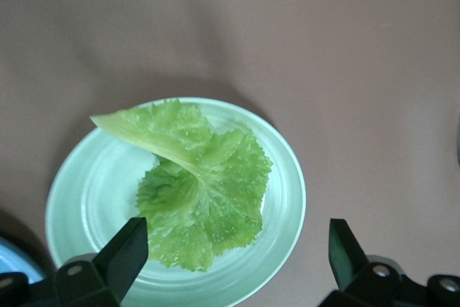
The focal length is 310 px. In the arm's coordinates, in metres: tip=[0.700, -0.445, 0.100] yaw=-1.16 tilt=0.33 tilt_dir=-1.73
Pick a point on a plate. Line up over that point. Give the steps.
Plate: at (92, 193)
Spot straight below the gripper: (215, 174)
Offset right in the picture ~ -0.091 m
Offset up in the picture ~ -0.009 m
Picture right, in the arm's axes = (cos(yaw), sin(yaw)) = (cos(-1.16), sin(-1.16)) = (0.399, -0.917)
Picture up, in the arm's axes = (-sin(yaw), cos(yaw)) = (0.917, 0.399)
Move = offset right * picture right + offset up * picture up = -0.091 * (0.399, -0.917) + (-0.009) * (0.917, 0.399) = (-0.045, 0.080) m
Target = tip + move = (0.700, -0.445) + (-0.045, 0.080) = (0.655, -0.365) m
Length of the move = sqrt((-0.045)**2 + 0.080**2) = 0.092 m
Lined up already (within 0.02 m)? 0.092 >= 0.02, so no
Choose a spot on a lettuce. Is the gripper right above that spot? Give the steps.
Lettuce: at (199, 198)
Spot straight below the gripper: (215, 174)
Offset right in the picture ~ -0.013 m
Offset up in the picture ~ -0.017 m
Picture right, in the arm's axes = (cos(yaw), sin(yaw)) = (cos(-1.16), sin(-1.16)) = (0.399, -0.917)
Picture up, in the arm's axes = (-sin(yaw), cos(yaw)) = (0.917, 0.399)
Move = offset right * picture right + offset up * picture up = -0.013 * (0.399, -0.917) + (-0.017) * (0.917, 0.399) = (-0.021, 0.005) m
Target = tip + move = (0.700, -0.445) + (-0.021, 0.005) = (0.679, -0.440) m
Length of the move = sqrt((-0.021)**2 + 0.005**2) = 0.022 m
Lined up (within 0.02 m)? 0.022 >= 0.02, so no
